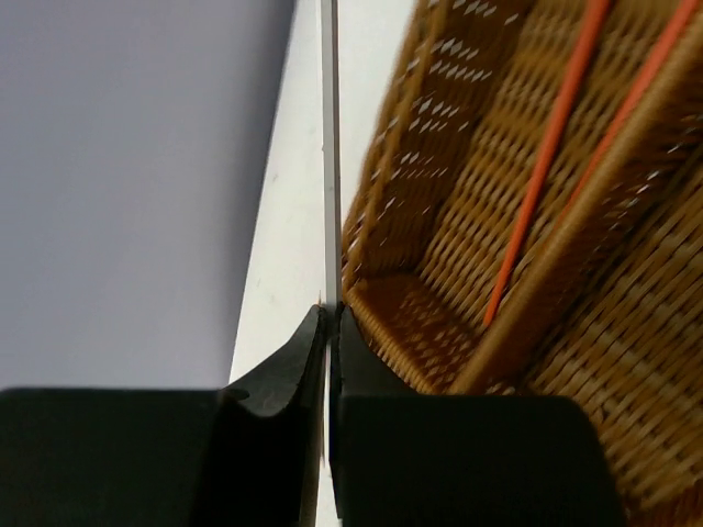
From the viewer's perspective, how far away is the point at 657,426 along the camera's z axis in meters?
0.18

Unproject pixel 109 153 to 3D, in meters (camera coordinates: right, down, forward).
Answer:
(-0.211, -0.101, 0.370)

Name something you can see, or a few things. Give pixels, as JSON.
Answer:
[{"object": "white chopstick", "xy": [327, 133]}]

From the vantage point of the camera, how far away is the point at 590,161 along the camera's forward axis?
18.2 cm

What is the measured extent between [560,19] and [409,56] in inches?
2.67

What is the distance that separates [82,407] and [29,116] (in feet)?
1.27

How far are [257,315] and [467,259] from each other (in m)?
0.32

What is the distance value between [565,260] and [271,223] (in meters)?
0.34

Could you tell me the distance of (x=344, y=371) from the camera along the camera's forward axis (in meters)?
0.09

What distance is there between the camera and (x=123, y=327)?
48.6cm

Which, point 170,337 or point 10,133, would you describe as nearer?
point 10,133

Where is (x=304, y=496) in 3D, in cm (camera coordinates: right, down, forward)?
(-0.8, 3.7, 6.9)

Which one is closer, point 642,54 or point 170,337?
point 642,54

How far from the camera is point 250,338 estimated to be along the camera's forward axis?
1.749 feet

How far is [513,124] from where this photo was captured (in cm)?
21.1

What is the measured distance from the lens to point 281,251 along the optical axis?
1.447ft

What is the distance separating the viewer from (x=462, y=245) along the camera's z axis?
24.7 cm

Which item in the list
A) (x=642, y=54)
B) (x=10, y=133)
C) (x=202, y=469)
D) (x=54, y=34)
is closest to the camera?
(x=202, y=469)
